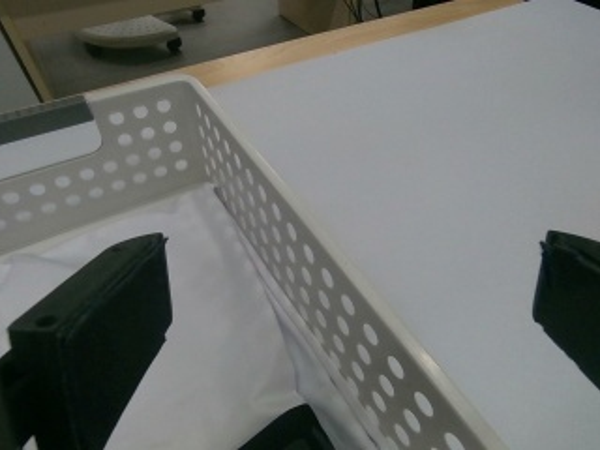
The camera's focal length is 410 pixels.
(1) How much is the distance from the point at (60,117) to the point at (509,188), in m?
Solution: 0.310 m
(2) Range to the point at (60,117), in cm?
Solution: 23.8 cm
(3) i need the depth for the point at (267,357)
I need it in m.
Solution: 0.206 m
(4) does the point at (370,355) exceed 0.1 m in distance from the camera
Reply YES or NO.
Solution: YES
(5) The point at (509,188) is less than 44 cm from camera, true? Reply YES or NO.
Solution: YES
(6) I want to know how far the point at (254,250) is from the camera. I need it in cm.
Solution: 25.3 cm
